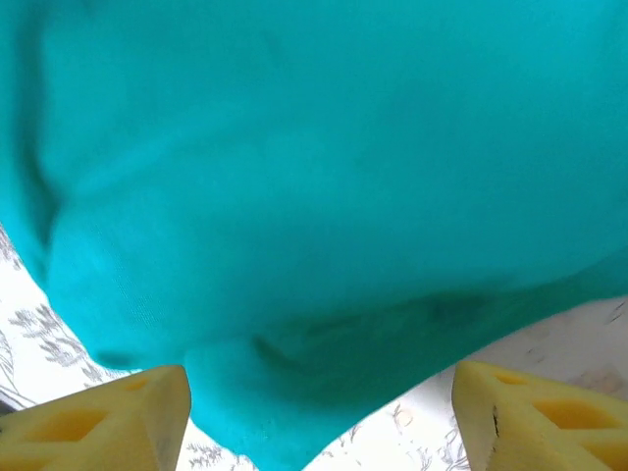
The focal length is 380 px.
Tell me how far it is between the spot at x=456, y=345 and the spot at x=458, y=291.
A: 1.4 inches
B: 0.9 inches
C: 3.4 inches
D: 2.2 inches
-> B
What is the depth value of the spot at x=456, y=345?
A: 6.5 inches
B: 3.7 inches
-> A
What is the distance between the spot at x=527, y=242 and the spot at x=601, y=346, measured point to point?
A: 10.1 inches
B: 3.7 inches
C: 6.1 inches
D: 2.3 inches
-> D
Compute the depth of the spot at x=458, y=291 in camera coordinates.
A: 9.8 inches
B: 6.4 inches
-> B
